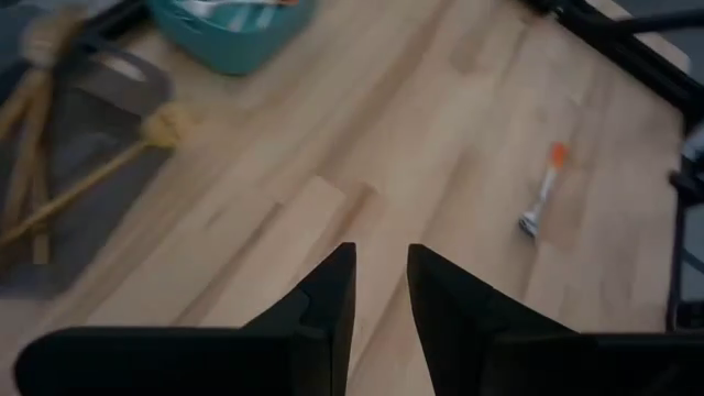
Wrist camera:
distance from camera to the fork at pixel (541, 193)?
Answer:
Depth: 18.5in.
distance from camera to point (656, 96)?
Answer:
Depth: 25.3in.
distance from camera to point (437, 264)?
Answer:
Depth: 3.5in.
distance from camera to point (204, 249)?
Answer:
Depth: 12.6in.
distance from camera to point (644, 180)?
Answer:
Depth: 21.4in.
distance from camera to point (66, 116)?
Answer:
Depth: 12.7in.
